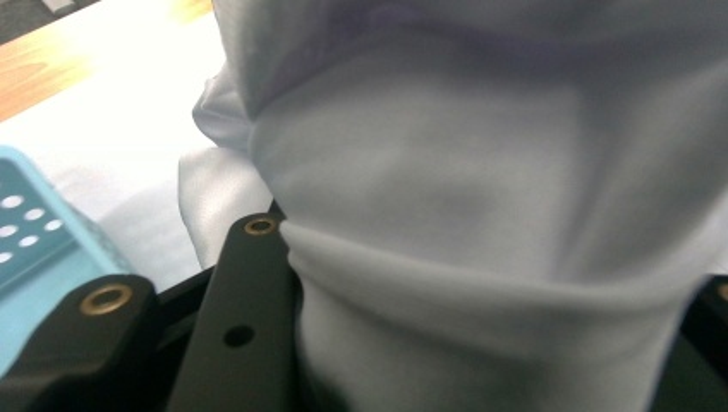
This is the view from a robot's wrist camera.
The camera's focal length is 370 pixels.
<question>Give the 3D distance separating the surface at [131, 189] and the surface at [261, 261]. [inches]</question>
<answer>9.3 in</answer>
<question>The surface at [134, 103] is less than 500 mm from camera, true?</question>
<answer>yes</answer>
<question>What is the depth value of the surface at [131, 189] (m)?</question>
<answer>0.258 m</answer>
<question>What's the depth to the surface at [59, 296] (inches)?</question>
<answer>8.5 in</answer>
